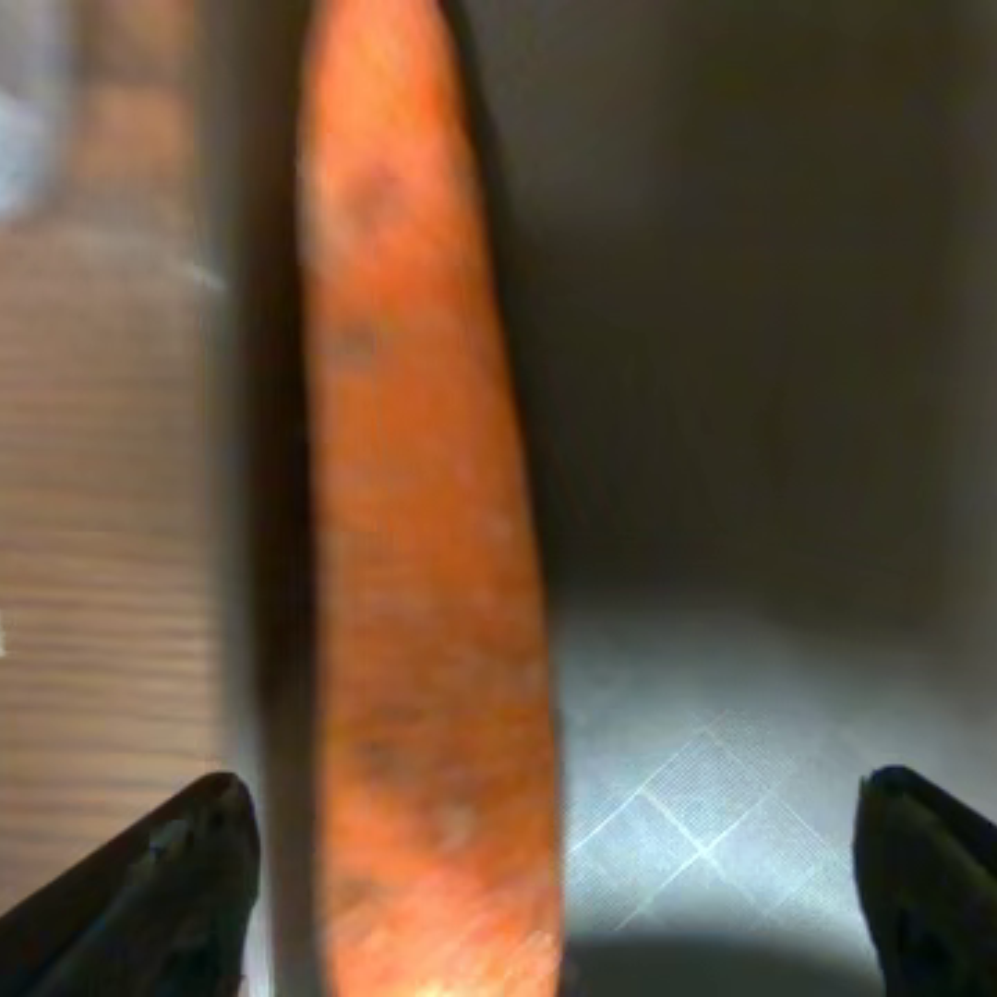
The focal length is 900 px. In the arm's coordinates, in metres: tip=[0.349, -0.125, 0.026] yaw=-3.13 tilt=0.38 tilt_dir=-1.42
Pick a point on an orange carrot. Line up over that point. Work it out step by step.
Orange carrot: at (441, 815)
Where the gripper would land: (552, 776)
Gap right in the image ≈ -0.012 m
Gap up in the image ≈ -0.002 m
Image right, in the arm's axes = (cos(yaw), sin(yaw)) = (cos(-3.13), sin(-3.13)) = (-1.000, -0.012)
Image up, in the arm's axes = (-sin(yaw), cos(yaw)) = (0.012, -1.000)
Move = gap right × image right + gap up × image up = -0.012 × (-1.000, -0.012) + (-0.002) × (0.012, -1.000) = (0.012, 0.002) m
New position = tip + move = (0.349, -0.125) + (0.012, 0.002) = (0.361, -0.123) m
Distance to move = √(0.012² + 0.002²) = 0.012 m
Lined up to begin with (within 0.02 m)? 0.012 < 0.02, so yes
